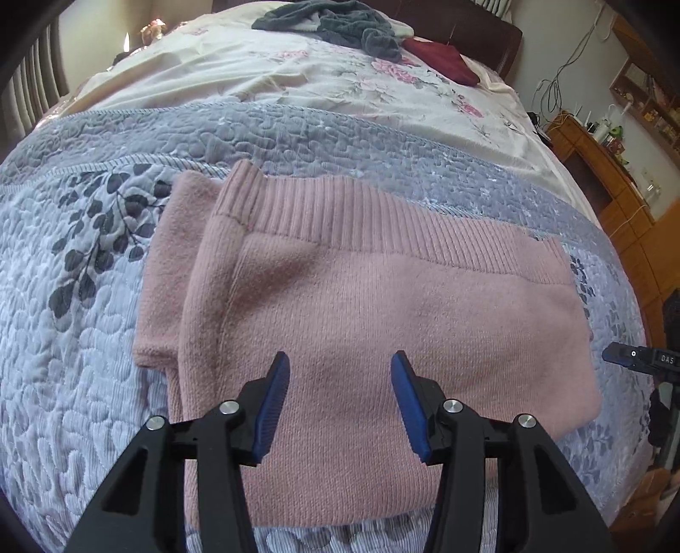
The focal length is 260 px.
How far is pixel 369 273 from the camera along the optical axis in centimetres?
18.9

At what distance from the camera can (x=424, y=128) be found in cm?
37.0

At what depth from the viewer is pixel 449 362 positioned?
0.177 meters

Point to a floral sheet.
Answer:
(296,72)

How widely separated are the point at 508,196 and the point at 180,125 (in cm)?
50.4

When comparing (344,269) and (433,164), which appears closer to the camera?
(344,269)

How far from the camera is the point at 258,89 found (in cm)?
31.1

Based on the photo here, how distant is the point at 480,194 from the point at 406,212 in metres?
0.210

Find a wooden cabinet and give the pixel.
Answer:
(613, 182)

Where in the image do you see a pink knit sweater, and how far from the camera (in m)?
(361, 324), 0.173 m

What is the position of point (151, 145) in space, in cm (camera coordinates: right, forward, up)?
(-20.7, 19.7, 15.8)

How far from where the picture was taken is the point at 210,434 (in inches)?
2.41

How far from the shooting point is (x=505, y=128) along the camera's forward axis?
0.574m

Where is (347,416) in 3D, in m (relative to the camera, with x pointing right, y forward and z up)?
(0.005, 0.149, -0.079)

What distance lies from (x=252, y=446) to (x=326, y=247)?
5.95 inches

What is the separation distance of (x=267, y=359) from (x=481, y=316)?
17.4 centimetres

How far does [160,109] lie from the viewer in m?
0.247

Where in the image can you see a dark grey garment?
(331, 21)

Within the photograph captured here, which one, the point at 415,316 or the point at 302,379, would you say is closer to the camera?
the point at 302,379

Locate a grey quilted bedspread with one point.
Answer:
[63, 383]

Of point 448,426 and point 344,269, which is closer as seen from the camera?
point 448,426

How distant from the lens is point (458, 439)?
0.198 ft
